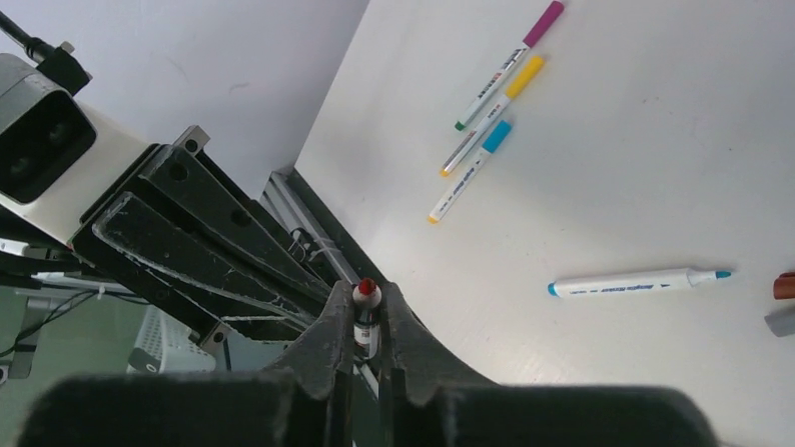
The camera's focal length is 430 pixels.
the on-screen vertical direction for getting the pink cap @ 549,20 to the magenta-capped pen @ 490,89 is down
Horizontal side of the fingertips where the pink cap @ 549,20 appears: right
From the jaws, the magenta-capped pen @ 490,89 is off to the right as seen in the photo.
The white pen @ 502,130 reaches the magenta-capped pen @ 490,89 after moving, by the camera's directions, 6 mm left, 45 mm up and 19 mm forward.
